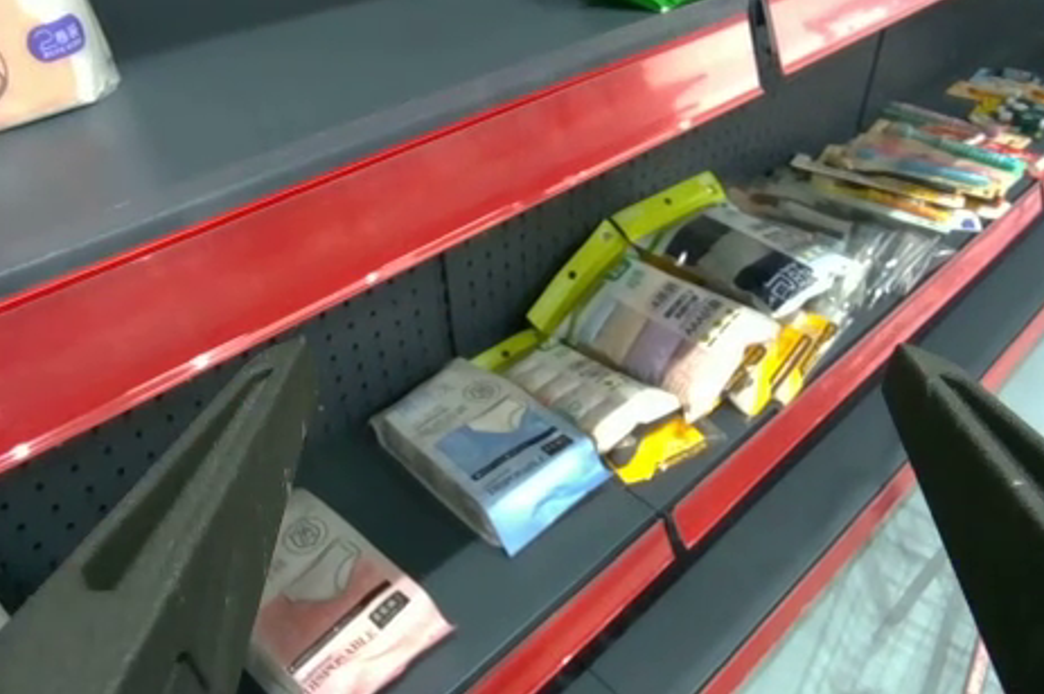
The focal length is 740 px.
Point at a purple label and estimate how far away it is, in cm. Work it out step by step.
Position in the image: (57, 39)
Edges: (31, 49), (83, 29)
Size in pixels = sqrt((83 - 31)^2 + (49 - 29)^2) = 56 px
Physical size: about 1.9 cm
Depth = focal length * physical size / size in pixels = 740 * 1.9 / 56 = 25.1 cm
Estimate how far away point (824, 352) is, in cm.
75.0
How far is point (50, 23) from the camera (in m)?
0.256
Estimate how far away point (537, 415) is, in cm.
67.3
